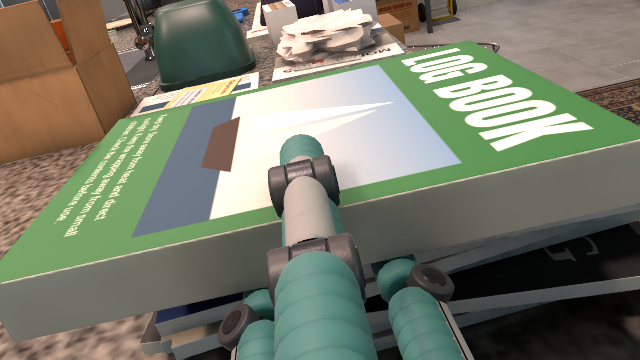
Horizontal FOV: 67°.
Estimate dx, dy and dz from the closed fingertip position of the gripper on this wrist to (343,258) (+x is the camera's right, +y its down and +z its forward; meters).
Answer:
(0.005, -0.004, -0.083)

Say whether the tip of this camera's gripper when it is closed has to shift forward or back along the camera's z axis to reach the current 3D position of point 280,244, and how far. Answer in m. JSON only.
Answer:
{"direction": "back", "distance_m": 0.020}

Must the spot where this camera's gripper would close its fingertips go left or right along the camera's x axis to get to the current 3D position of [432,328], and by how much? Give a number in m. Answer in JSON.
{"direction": "right", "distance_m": 0.031}

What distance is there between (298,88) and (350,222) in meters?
0.139

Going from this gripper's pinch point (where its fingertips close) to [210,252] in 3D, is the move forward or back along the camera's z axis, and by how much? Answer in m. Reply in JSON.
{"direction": "back", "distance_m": 0.021}

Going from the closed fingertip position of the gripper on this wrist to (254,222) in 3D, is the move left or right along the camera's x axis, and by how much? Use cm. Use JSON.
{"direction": "left", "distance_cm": 2.1}

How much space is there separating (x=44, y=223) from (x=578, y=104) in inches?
8.16

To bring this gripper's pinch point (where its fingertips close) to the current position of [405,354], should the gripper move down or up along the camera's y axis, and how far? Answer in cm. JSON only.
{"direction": "down", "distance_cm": 2.9}

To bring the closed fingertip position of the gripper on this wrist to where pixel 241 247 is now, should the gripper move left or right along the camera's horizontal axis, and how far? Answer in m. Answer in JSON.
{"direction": "left", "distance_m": 0.025}

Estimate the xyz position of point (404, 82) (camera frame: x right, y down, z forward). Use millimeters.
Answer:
(43, -50, 245)

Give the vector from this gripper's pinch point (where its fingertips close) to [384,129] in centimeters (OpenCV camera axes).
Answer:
(2.7, -4.0, 2.2)

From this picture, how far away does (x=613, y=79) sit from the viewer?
2.805m

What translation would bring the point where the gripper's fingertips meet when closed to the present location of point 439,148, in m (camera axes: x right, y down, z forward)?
(0.043, -0.031, -0.003)

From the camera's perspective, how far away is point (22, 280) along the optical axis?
153 millimetres

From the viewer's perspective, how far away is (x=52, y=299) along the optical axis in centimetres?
15.7

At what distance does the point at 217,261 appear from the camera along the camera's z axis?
15.6 cm

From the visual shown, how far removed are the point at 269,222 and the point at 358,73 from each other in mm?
150

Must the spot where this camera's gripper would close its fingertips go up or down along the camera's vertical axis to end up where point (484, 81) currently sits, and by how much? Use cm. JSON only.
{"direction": "up", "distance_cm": 6.5}

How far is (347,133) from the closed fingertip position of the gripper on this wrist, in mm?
48

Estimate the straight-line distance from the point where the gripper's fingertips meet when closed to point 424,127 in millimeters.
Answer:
60
